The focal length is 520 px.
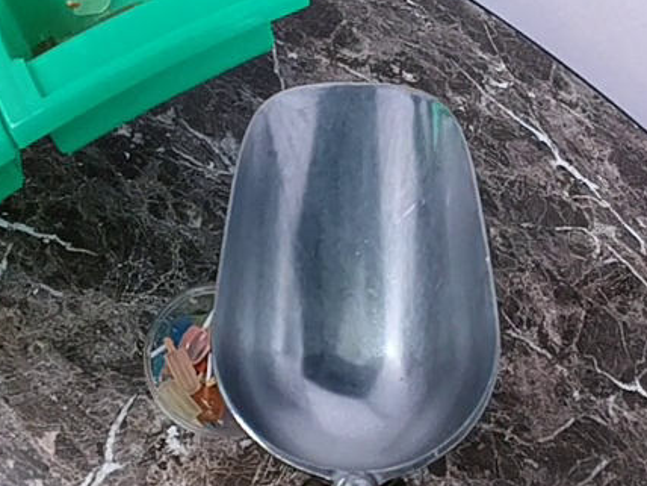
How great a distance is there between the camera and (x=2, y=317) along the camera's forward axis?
11.42 inches

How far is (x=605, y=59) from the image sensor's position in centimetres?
52.8

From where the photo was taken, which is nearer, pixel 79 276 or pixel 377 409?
pixel 377 409

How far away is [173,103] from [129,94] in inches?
8.11

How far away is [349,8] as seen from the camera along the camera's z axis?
0.473 metres

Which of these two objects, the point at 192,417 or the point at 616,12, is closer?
the point at 192,417

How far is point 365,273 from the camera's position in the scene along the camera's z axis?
0.402 feet

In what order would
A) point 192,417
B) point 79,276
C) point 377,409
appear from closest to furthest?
point 377,409 → point 192,417 → point 79,276

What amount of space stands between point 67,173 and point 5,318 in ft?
0.364

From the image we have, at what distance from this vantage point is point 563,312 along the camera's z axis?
0.406 metres

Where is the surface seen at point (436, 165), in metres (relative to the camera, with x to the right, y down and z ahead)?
(0.029, -0.020, 0.132)

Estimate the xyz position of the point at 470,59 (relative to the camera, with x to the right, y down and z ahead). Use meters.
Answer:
(0.149, -0.187, 0.493)

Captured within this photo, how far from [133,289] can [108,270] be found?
0.022m

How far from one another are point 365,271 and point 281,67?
1.118 ft

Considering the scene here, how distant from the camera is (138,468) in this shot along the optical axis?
282 millimetres

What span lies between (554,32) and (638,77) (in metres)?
0.119

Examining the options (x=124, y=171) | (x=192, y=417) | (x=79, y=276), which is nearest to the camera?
(x=192, y=417)

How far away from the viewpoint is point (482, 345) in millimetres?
105

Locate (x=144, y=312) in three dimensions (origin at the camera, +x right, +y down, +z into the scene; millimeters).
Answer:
(-116, 45, 319)

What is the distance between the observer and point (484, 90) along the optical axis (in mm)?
479

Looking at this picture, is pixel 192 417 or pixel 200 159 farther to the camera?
pixel 200 159

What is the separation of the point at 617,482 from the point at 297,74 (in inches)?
17.47

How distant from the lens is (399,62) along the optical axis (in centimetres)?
46.2
